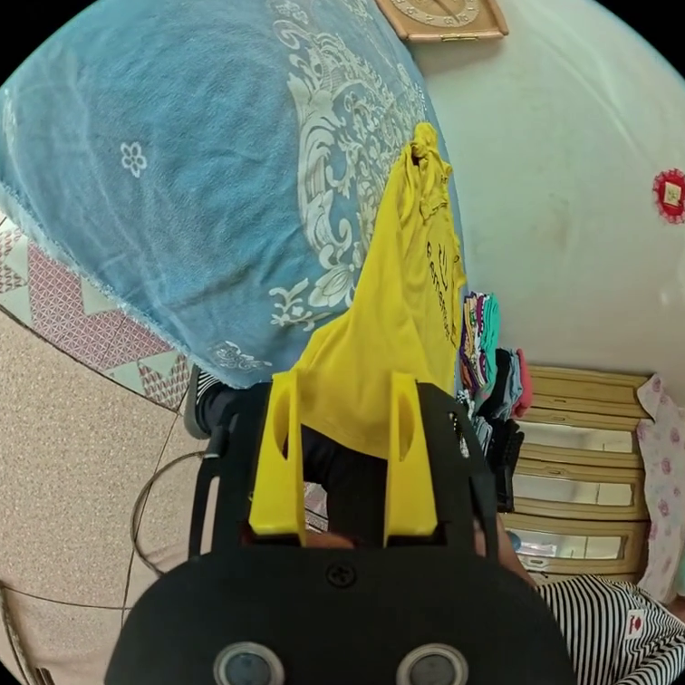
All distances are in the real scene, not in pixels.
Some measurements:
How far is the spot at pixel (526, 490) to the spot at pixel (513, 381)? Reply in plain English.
That's roughly 53.0 in.
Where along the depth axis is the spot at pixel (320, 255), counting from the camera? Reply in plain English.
10.4 in, roughly.
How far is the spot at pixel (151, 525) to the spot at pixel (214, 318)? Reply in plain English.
That's roughly 40.4 in.
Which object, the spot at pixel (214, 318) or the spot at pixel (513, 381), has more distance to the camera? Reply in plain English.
It's the spot at pixel (513, 381).
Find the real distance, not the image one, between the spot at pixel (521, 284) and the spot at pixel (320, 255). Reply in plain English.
That's roughly 86.5 in.
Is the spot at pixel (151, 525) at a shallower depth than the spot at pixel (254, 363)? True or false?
False
